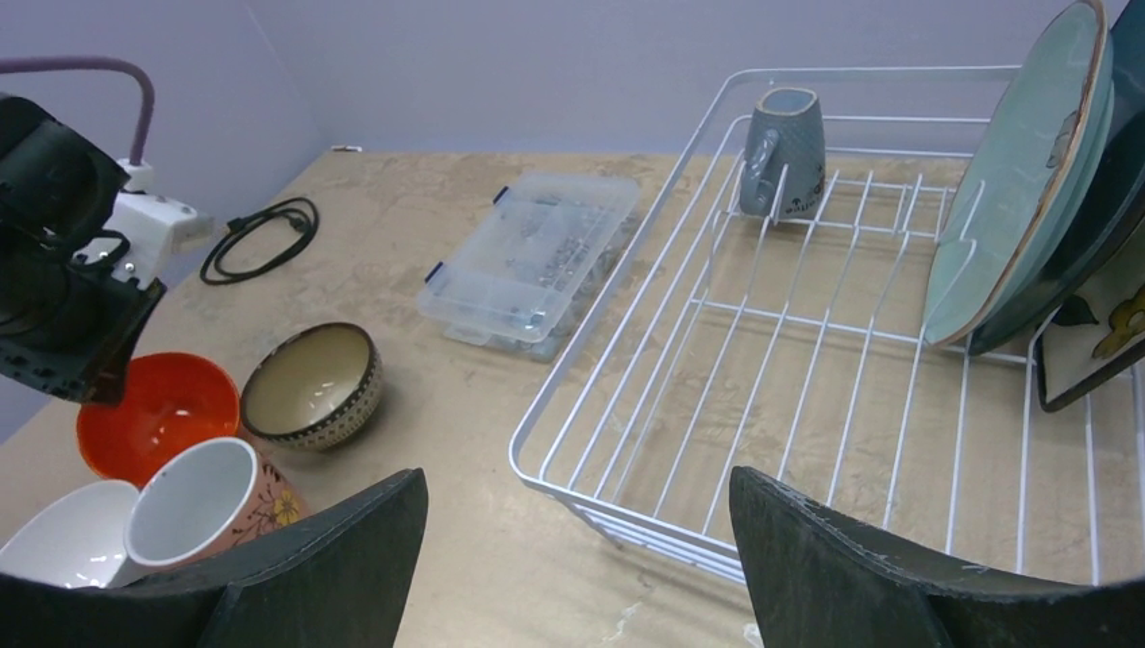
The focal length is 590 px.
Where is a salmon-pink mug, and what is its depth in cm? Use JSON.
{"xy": [220, 498], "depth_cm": 38.2}
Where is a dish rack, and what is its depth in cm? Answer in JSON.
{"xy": [746, 358], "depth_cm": 44.1}
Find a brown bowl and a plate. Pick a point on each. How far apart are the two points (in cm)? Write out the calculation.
Brown bowl: pixel (312, 392), depth ≈ 50.3 cm
Plate: pixel (1028, 172), depth ≈ 33.2 cm
Offset across the image ≈ 50.9 cm
Depth offset = 50.3 - 33.2 = 17.1 cm
Straight-line distance = √(offset across the image² + depth offset²) = √(50.9² + 17.1²) = 53.7 cm
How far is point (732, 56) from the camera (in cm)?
56.0
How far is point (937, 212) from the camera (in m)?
0.488
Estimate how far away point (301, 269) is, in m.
0.679
